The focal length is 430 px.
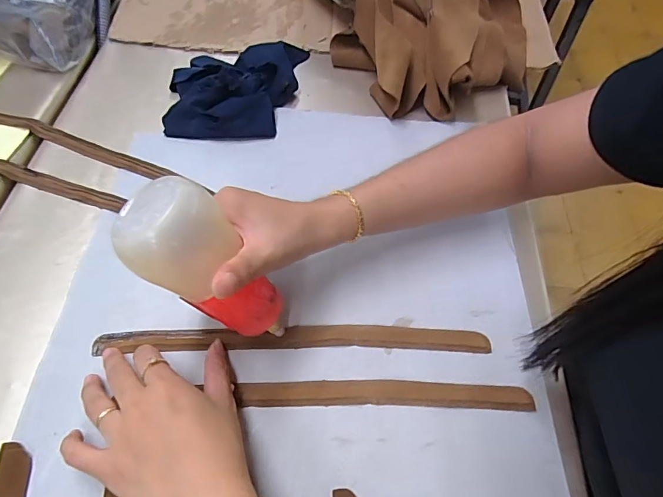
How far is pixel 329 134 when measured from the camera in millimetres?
495

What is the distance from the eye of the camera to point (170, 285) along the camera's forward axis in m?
0.261

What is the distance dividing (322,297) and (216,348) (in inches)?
4.01

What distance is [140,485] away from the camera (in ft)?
0.806

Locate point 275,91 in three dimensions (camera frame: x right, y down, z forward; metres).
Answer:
(-0.065, -0.181, 0.492)

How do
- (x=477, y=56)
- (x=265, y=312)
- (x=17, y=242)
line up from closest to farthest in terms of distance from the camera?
(x=265, y=312)
(x=17, y=242)
(x=477, y=56)

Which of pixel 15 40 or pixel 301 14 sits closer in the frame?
pixel 15 40

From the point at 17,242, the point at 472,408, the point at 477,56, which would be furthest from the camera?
the point at 477,56

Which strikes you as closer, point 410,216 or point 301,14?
point 410,216

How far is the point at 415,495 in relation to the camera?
0.308 m

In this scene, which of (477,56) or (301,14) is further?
(301,14)

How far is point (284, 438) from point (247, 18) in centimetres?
53.0

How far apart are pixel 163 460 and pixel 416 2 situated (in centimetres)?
52.9

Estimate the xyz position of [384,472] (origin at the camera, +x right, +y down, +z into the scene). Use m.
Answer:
(0.037, 0.161, 0.313)

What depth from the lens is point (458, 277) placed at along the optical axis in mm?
408

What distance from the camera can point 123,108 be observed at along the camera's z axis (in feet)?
1.596

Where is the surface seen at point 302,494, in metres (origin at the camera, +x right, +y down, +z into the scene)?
(-0.021, 0.172, 0.300)

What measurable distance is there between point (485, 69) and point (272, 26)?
11.06 inches

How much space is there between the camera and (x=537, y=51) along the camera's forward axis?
583mm

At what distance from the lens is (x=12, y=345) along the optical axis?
33.2 centimetres

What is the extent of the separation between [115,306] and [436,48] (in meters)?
0.426

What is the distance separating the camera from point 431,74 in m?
0.496

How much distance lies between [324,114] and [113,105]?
0.250 metres
